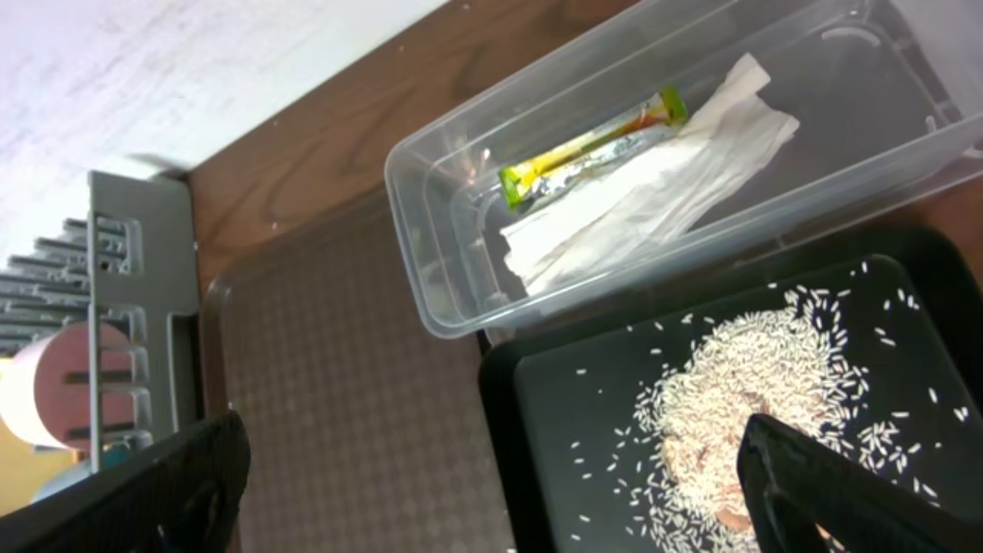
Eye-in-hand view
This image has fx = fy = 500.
Compute the distance from the fingertips to the white napkin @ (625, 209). Use inches. Answer in JSON. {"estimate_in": 10.8}
Along the approach vector, what's the offset from the TCP to the black tray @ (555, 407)? Use inches. Answer in JSON. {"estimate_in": 8.3}
teleop check: sideways distance from claw to the black tray? Use inches. Answer in JSON. Count right as positive. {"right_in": 1.8}
